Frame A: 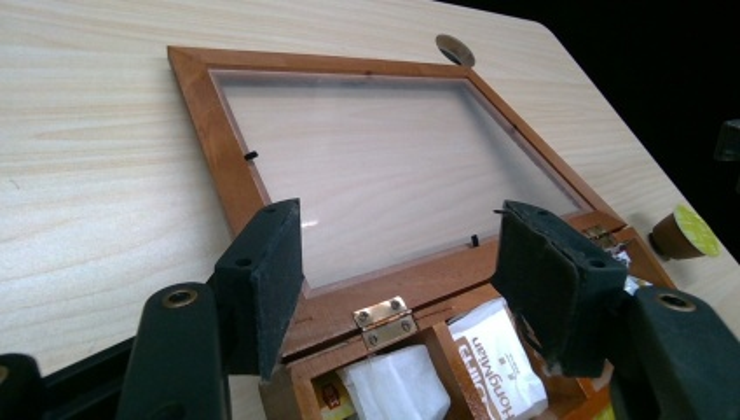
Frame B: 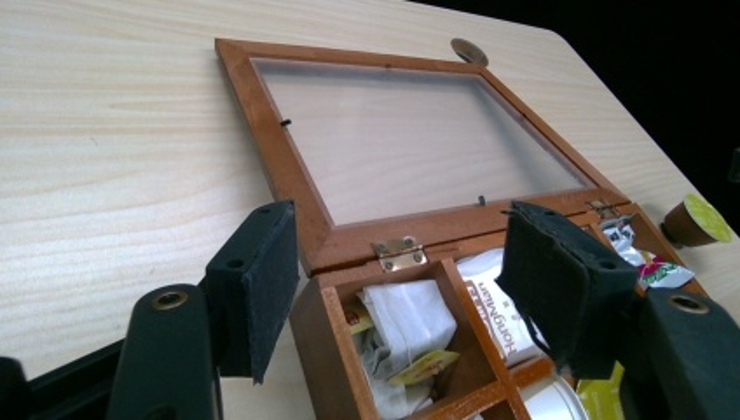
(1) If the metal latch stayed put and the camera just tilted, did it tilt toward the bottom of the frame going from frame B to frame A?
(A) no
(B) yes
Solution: A
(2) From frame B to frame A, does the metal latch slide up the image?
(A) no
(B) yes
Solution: A
